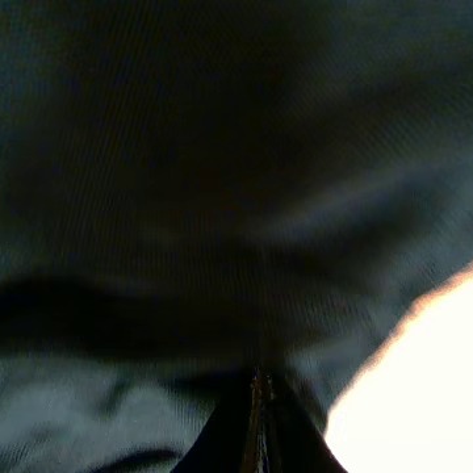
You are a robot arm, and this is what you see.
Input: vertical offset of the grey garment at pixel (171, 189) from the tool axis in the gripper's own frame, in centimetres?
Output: Up: 4.2 cm.
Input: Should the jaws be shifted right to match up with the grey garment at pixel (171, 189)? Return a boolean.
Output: false
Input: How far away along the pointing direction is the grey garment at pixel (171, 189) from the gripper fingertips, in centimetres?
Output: Roughly 1.3 cm.
